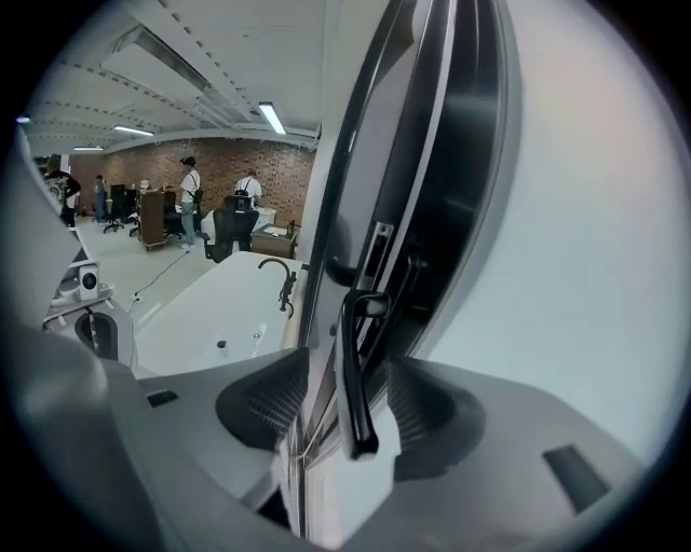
Point (297, 137) appears at a camera distance of 2.98 meters.
Point (306, 217) appears at a camera distance of 2.72 meters.
Point (262, 292) appears at a camera distance of 1.14 meters.
Point (273, 243) appears at a camera distance of 1.84 meters.
Point (252, 258) appears at a camera distance of 1.59 meters.
Point (263, 145) appears at a camera distance of 3.08 meters.
Along the camera's viewing axis, point (279, 233) is 2.03 meters out.
